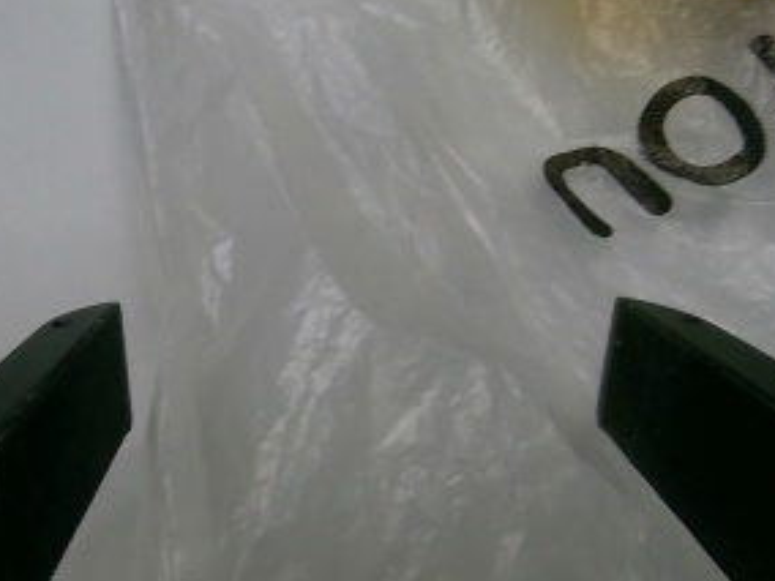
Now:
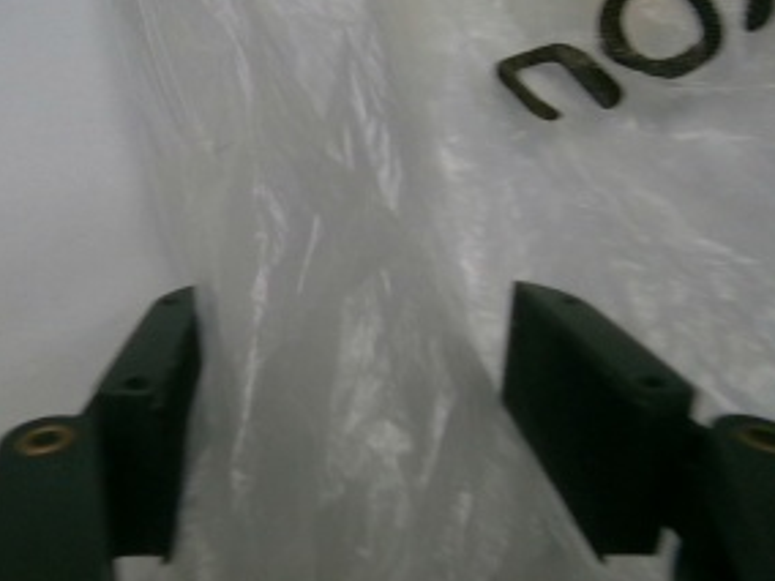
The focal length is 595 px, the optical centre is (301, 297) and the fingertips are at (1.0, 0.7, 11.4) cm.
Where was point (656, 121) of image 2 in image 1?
[706, 233]
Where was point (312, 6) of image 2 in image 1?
[343, 115]
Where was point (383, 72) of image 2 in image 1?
[418, 183]
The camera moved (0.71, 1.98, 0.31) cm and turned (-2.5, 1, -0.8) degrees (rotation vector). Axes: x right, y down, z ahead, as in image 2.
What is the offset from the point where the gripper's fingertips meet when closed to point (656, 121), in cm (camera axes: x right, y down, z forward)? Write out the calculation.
Same point in image 1: (706, 233)
Lens distortion: small
With the camera's turn undone = (706, 233) rotated by (2.5, -1, 0.8) degrees = (694, 213)
Parallax in y = 213 - 121 = 92 px
Pixels from centre = 213 - 297 = -84 px
Depth = (focal length · move down - pixels from centre · move ahead) / parallax = (595 · 1.98 - (-84) · 0.31) / 92 = (1178.1 - (-26.04)) / 92 = 1204.14 / 92 = 13.1 cm
Right of the camera ≈ 7.9 cm
Down from the camera ≈ -4.0 cm
From the fingertips = (right, down, depth) - fingertips = (7.9, -4.0, 13.1) - (1.0, 0.7, 11.4) = (6.9, -4.7, 1.7) cm
Between the fingers? no
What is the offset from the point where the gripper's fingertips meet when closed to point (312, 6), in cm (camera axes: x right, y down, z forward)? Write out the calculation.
Same point in image 1: (343, 115)
Lens distortion: small
With the camera's turn undone = (343, 115) rotated by (2.5, -1, 0.8) degrees = (336, 87)
Parallax in y = 87 - 6 = 81 px
Pixels from centre = 87 - 297 = -210 px
Depth = (focal length · move down - pixels from centre · move ahead) / parallax = (595 · 1.98 - (-210) · 0.31) / 81 = (1178.1 - (-65.1)) / 81 = 1243.2 / 81 = 15.3 cm
Right of the camera = (x - centre x) · depth / focal length = (312 - 301) · 15.3 / 595 = 0.3 cm
Down from the camera = (y - centre y) · depth / focal length = (6 - 297) · 15.3 / 595 = -7.5 cm
From the fingertips = (right, down, depth) - fingertips = (0.3, -7.5, 15.3) - (1.0, 0.7, 11.4) = (-0.7, -8.2, 3.9) cm
Between the fingers? no
